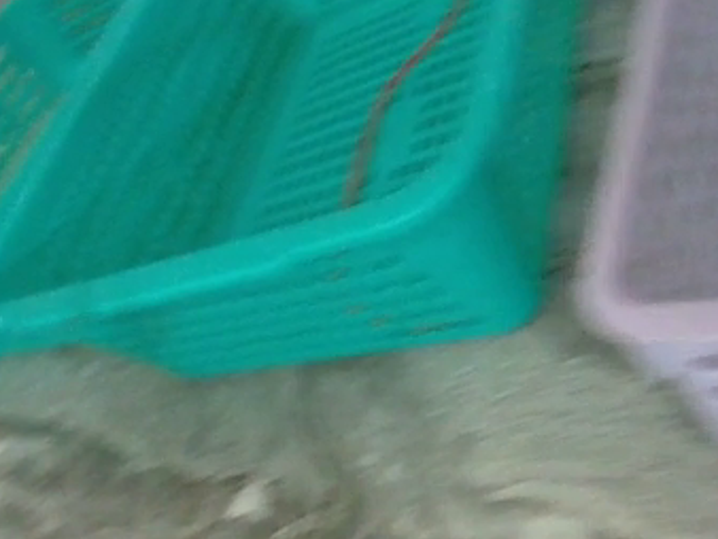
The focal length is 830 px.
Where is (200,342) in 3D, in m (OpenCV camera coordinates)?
(-0.066, 0.031, 0.347)

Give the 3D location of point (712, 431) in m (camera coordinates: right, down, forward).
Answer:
(0.105, 0.049, 0.245)

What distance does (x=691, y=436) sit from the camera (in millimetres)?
249

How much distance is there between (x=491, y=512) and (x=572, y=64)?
0.217 m

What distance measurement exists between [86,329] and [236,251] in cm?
13.0

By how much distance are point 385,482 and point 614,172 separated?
0.479ft

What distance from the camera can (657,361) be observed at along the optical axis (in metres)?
0.206

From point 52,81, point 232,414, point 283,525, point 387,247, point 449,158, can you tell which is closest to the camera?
point 449,158

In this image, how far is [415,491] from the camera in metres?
0.292

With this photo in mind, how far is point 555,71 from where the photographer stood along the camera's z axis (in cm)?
34.7

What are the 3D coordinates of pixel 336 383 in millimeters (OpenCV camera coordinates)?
(-10, 48, 350)

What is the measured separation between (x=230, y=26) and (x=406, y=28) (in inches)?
4.27

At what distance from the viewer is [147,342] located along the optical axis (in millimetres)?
353

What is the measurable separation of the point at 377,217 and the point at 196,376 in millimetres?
209

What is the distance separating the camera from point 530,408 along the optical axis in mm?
287

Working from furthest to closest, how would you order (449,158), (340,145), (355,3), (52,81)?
(52,81), (355,3), (340,145), (449,158)

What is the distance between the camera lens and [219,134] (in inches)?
18.98

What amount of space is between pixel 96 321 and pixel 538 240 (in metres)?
0.179

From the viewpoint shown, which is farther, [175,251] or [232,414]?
[175,251]

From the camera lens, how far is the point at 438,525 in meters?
0.279

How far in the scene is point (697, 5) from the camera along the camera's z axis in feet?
0.893

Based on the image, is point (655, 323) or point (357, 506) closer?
point (655, 323)

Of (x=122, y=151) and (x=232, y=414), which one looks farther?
(x=122, y=151)
